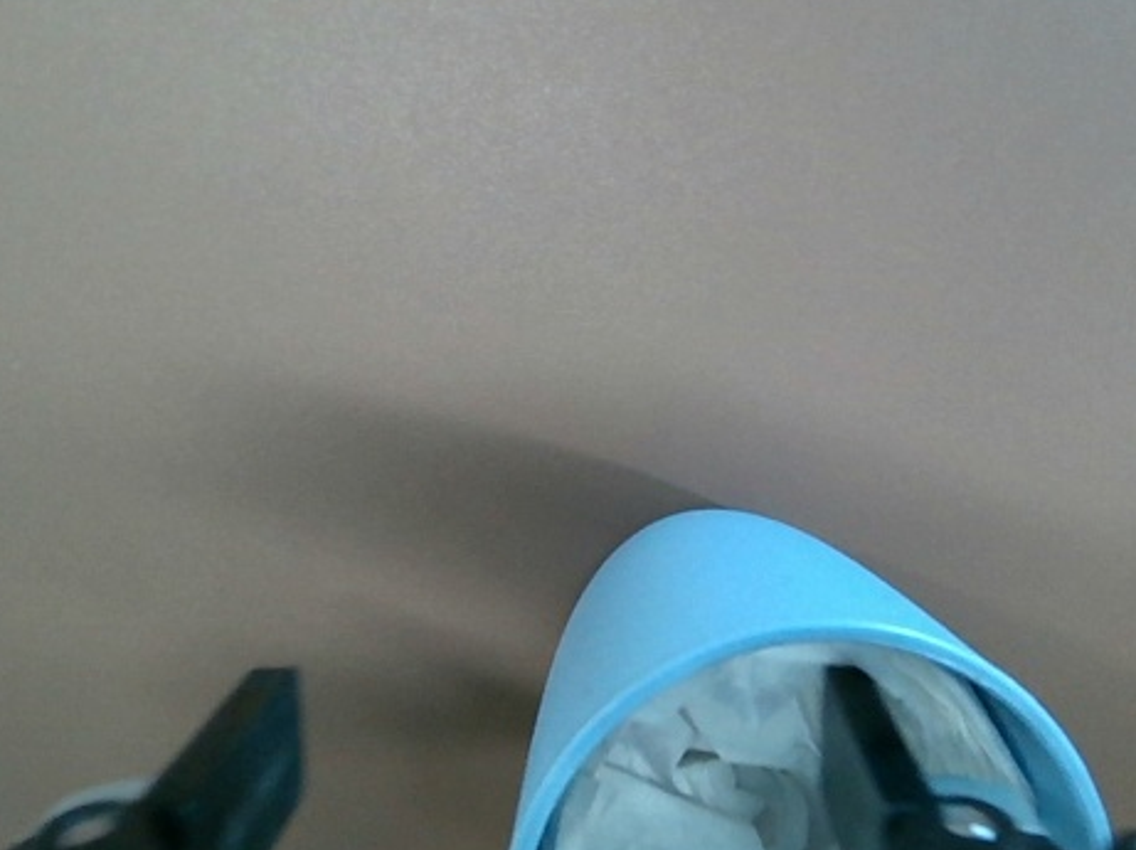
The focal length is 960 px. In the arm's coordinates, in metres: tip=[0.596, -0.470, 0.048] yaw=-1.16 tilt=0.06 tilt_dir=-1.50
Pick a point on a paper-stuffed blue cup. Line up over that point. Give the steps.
Paper-stuffed blue cup: pixel (703, 595)
Spot straight below the gripper: (561, 694)
Offset right in the image ~ 0.024 m
Offset up in the image ~ 0.020 m
Image right, in the arm's axes = (cos(yaw), sin(yaw)) = (cos(-1.16), sin(-1.16)) = (0.399, -0.917)
Image up, in the arm's axes = (-sin(yaw), cos(yaw)) = (0.917, 0.399)
Move = offset right * image right + offset up * image up = 0.024 * (0.399, -0.917) + 0.020 * (0.917, 0.399) = (0.028, -0.014) m
New position = tip + move = (0.596, -0.470) + (0.028, -0.014) = (0.624, -0.484) m
Distance to move = sqrt(0.028**2 + (-0.014)**2) = 0.031 m
Lined up to begin with (within 0.02 m)? 0.031 >= 0.02, so no
